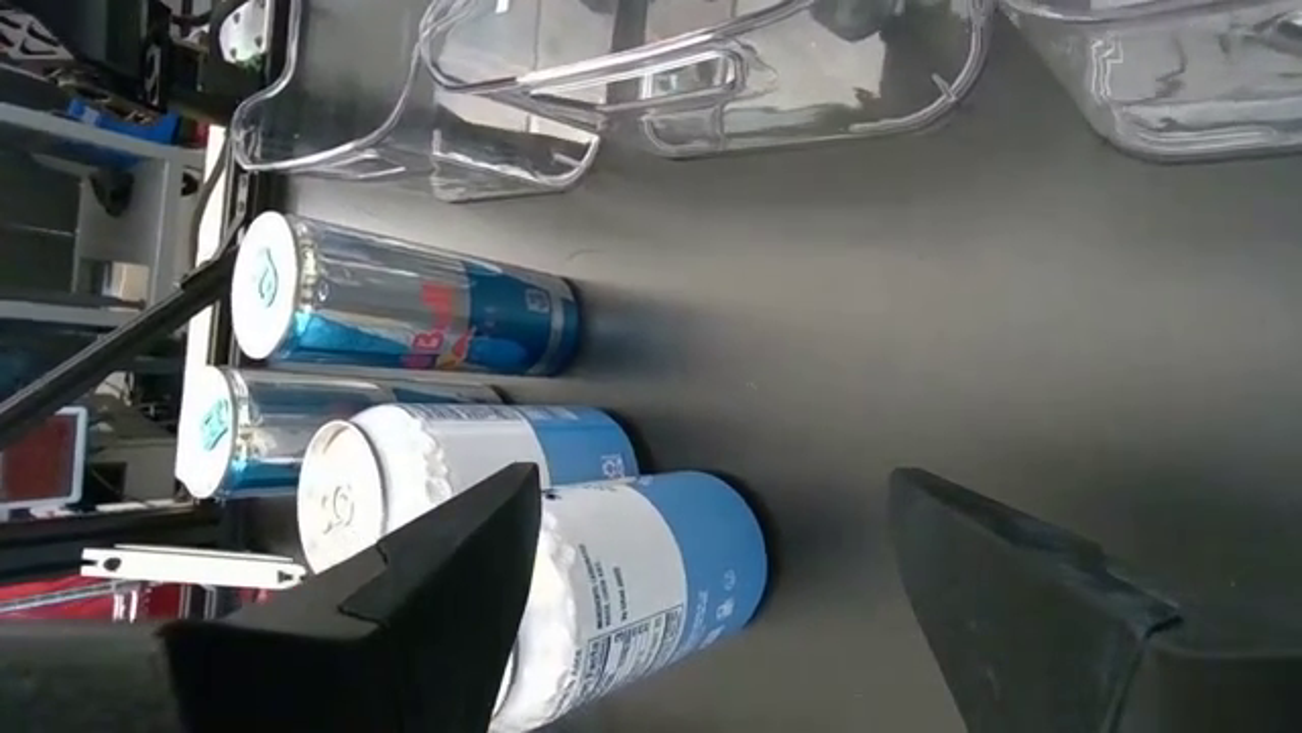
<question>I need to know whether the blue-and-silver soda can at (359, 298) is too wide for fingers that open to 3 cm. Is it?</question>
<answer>yes</answer>
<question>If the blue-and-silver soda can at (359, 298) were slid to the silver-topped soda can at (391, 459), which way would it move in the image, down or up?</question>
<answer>down</answer>
